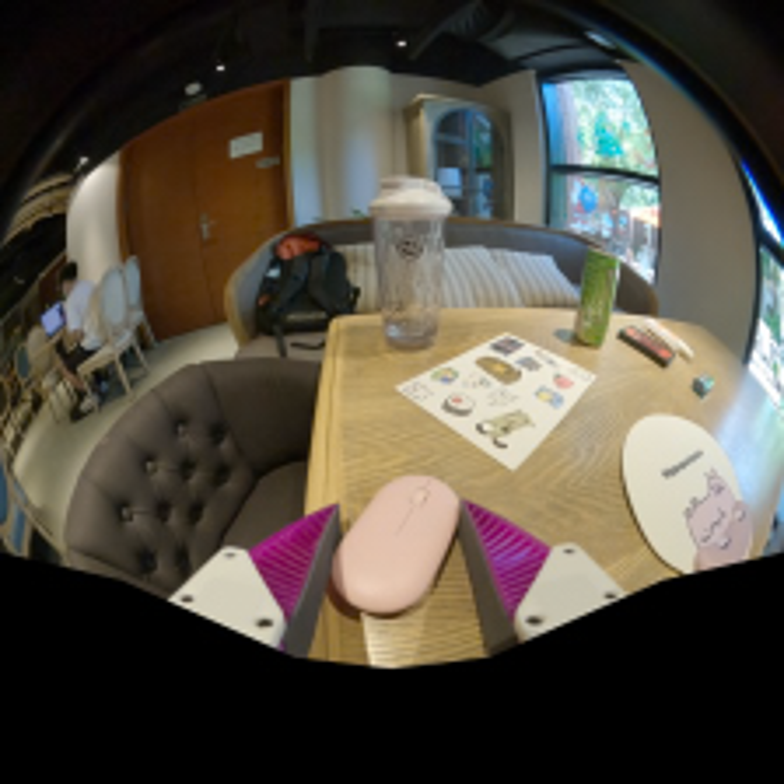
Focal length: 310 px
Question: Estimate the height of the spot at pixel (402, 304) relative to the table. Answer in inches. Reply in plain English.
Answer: Its height is 2.6 in.

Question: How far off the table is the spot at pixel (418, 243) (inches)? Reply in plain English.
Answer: It's 5.5 in up.

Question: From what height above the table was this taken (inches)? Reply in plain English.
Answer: It's 7.5 in up.

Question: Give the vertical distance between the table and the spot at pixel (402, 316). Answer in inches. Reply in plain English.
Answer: It's 1.9 in up.

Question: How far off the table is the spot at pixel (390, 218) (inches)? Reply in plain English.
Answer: It's 6.6 in up.

